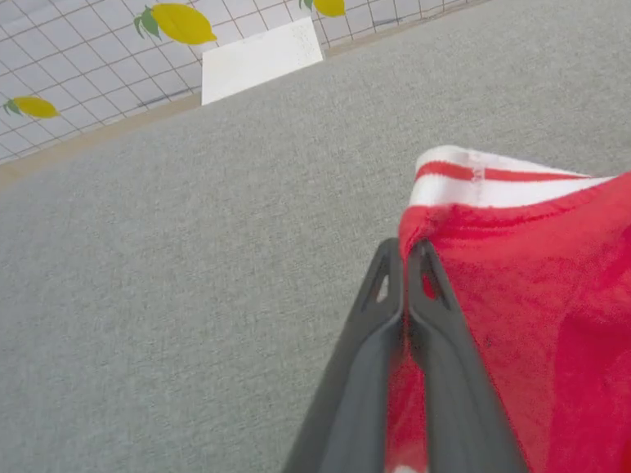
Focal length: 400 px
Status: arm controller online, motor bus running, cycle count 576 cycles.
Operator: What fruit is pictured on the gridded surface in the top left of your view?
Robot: a lemon
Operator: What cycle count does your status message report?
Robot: 576 cycles
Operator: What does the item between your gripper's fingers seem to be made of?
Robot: fabric
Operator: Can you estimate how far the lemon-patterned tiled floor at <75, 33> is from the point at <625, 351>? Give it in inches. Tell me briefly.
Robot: Close to 34.3 inches.
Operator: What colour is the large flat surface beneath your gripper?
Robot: Grey
